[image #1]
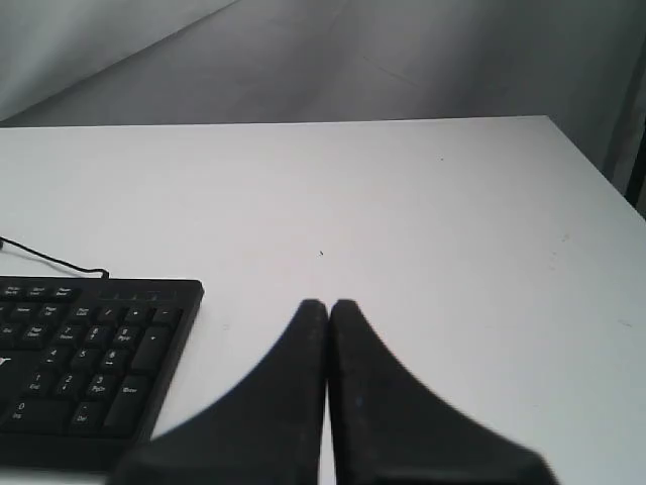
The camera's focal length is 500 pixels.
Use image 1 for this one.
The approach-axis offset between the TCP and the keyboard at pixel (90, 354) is 6.7 inches.
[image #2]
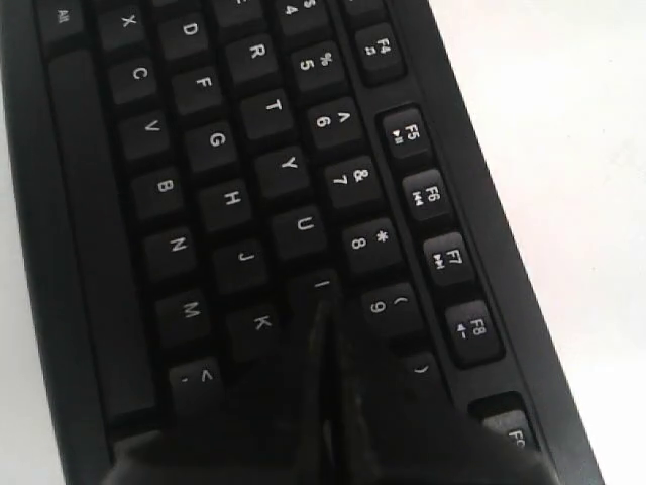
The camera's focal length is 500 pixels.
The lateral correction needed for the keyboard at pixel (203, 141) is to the left.
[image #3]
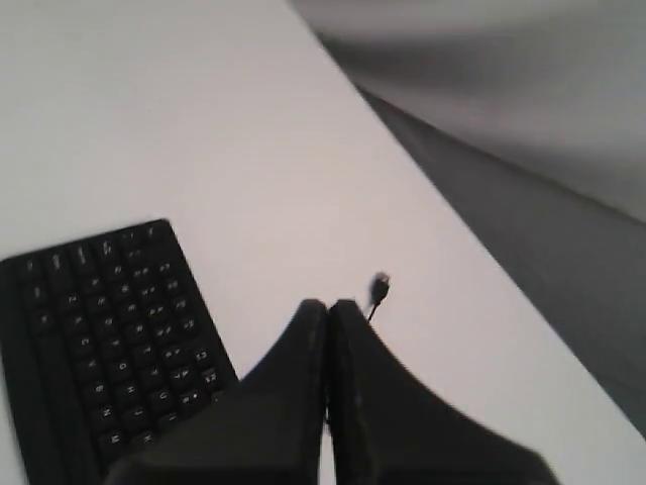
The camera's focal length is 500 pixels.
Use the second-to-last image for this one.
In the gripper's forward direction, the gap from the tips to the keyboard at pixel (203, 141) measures 2.0 inches.
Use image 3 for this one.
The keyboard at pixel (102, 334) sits 12.6 inches from the gripper's fingertips.
